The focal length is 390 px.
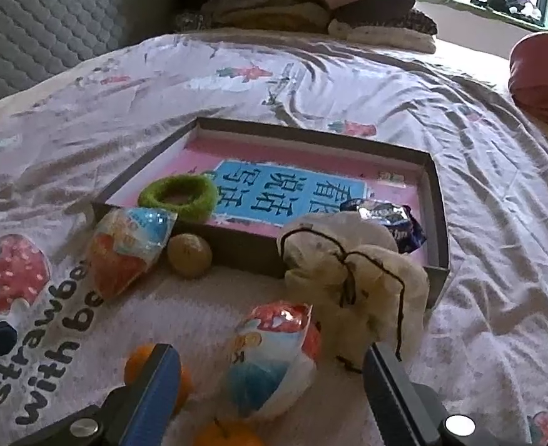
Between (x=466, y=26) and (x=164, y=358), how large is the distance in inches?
120.36

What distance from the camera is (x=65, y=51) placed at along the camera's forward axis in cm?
87.0

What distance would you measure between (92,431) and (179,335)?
175 millimetres

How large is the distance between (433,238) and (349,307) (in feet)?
0.444

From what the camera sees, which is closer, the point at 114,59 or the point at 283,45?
the point at 114,59

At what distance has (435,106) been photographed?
2.113 ft

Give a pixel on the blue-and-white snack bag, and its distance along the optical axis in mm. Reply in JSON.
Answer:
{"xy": [271, 362], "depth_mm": 177}

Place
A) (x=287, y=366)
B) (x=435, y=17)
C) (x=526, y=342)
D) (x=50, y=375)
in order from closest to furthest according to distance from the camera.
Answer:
(x=287, y=366) < (x=50, y=375) < (x=526, y=342) < (x=435, y=17)

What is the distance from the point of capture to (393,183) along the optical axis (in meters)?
0.417

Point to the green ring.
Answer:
[178, 194]

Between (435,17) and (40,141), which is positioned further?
(435,17)

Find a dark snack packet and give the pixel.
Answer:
[381,214]

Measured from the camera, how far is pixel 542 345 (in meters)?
0.235

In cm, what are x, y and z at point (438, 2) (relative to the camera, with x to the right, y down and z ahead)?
(119.5, -164.8, 231.0)

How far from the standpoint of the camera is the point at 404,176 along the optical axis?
1.405 ft

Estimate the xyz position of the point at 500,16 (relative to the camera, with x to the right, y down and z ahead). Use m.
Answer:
(1.661, -1.567, 2.192)

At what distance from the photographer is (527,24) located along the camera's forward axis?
7.008ft

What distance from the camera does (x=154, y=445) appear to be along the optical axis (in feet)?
0.262

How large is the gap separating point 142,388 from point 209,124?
0.441 metres

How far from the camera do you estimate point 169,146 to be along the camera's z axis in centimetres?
43.8
